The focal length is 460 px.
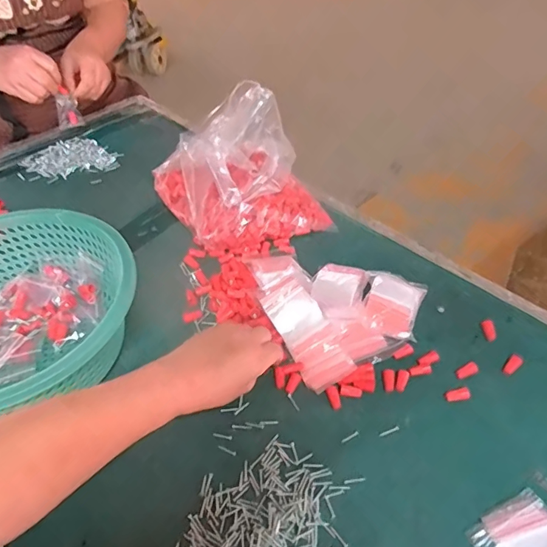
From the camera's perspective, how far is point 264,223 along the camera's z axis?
2.126 ft

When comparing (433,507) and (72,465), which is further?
(433,507)

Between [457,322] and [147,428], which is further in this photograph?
[457,322]

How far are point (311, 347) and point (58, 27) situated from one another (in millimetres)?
919

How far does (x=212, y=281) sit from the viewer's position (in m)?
0.61

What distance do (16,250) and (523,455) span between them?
616 mm

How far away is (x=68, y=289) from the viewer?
1.977 feet

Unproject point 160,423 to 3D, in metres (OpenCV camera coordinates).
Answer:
(-0.101, 0.133, 0.402)

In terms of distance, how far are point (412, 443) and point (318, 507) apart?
113mm

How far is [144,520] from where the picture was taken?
1.322ft

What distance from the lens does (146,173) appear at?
2.705 feet

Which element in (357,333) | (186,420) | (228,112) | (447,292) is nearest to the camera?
(186,420)

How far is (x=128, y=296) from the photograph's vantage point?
46.6 cm

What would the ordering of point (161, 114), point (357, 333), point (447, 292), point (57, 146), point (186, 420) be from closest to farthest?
point (186, 420) → point (357, 333) → point (447, 292) → point (57, 146) → point (161, 114)

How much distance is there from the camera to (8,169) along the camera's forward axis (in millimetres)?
850

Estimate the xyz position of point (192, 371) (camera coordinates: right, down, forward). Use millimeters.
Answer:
(-75, 90, 418)

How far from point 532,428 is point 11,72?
2.984 feet

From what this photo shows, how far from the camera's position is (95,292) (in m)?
0.59

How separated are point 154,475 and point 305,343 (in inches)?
8.14

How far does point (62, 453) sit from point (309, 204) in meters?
0.48

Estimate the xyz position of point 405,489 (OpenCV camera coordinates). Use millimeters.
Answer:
(118, 195, 414)

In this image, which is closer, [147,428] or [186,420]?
[147,428]

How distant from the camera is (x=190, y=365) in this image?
420 millimetres
